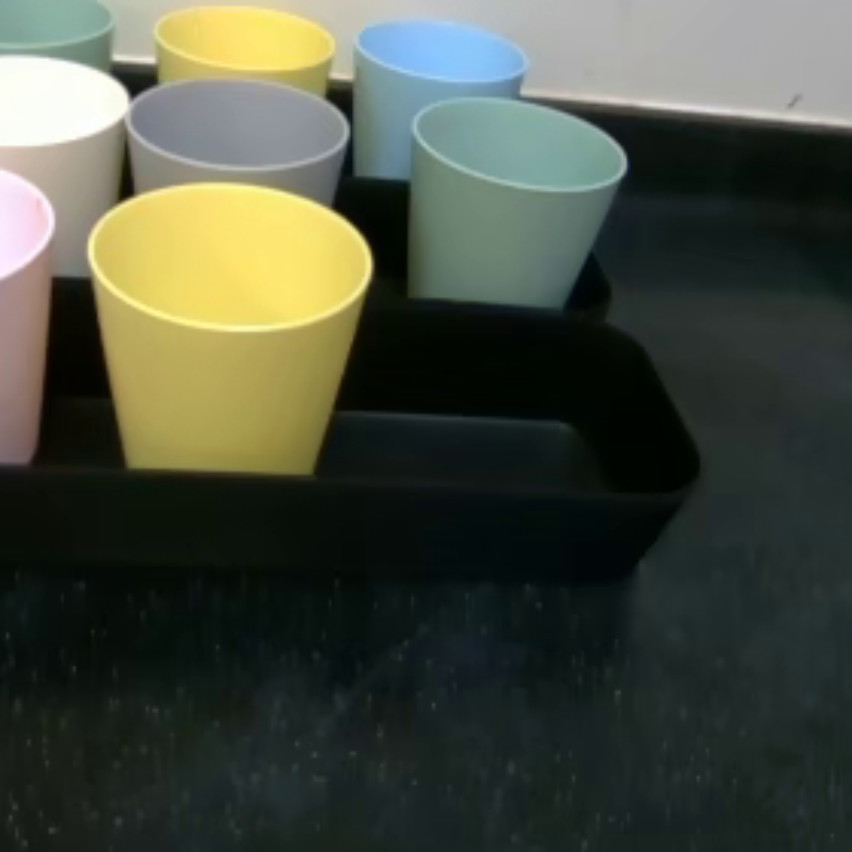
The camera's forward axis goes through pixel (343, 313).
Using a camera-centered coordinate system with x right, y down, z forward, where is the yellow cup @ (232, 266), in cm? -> (-3.3, -1.4, 29.1)
